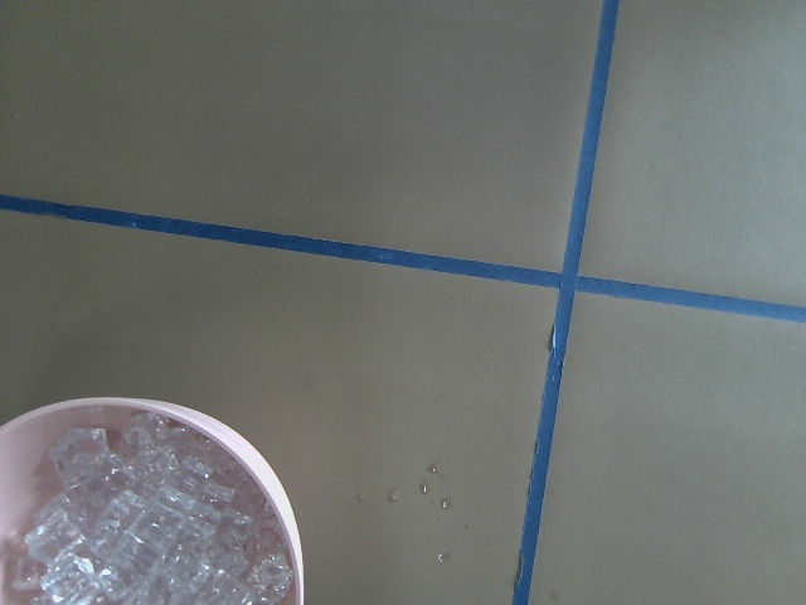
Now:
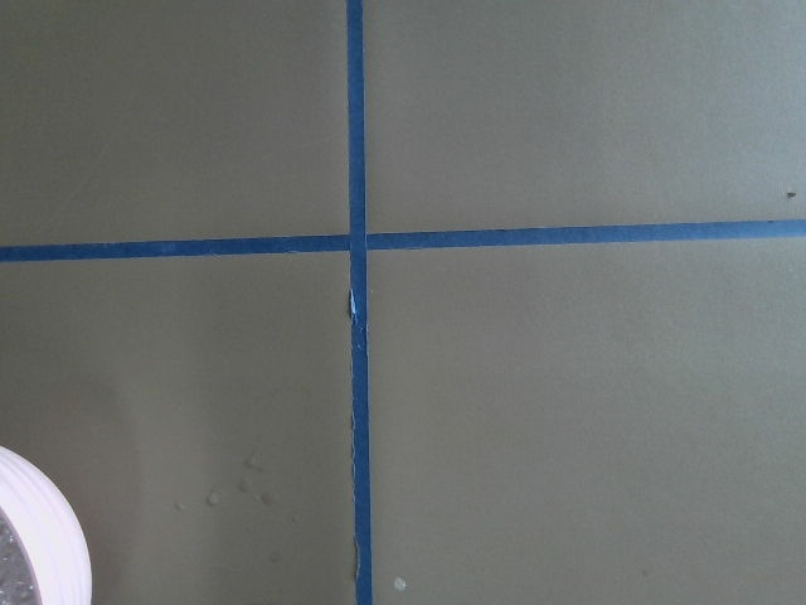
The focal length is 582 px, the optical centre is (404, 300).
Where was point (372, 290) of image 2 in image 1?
[574, 328]
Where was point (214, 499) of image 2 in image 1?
[395, 496]
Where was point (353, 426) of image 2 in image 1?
[535, 450]
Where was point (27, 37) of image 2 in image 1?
[274, 23]
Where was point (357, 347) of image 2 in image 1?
[551, 379]
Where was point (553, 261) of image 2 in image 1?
[746, 330]
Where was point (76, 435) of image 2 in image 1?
[272, 417]
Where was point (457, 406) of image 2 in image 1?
[634, 448]
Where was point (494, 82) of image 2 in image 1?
[722, 153]
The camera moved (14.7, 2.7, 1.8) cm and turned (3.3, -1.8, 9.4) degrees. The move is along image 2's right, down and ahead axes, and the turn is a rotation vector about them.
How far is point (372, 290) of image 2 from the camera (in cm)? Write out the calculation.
Match in image 1: (574, 328)
Lens distortion: small
Corrected for the turn = (574, 328) rotated by (-3.3, 1.8, -9.4) degrees = (600, 332)
Parallax in x = 600 - 372 = 228 px
Pixels from centre = 600 - 404 = 196 px
Depth = (focal length * move right - pixels from centre * move ahead) / parallax = (582 * 14.7 - 196 * 1.8) / 228 = (8555.4 - 352.8) / 228 = 8202.6 / 228 = 36.0 cm
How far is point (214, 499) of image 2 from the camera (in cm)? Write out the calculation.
Match in image 1: (395, 496)
Lens distortion: small
Corrected for the turn = (395, 496) rotated by (-3.3, 1.8, -9.4) degrees = (449, 531)
Parallax in x = 449 - 214 = 235 px
Pixels from centre = 449 - 404 = 45 px
Depth = (focal length * move right - pixels from centre * move ahead) / parallax = (582 * 14.7 - 45 * 1.8) / 235 = (8555.4 - 81) / 235 = 8474.4 / 235 = 36.1 cm
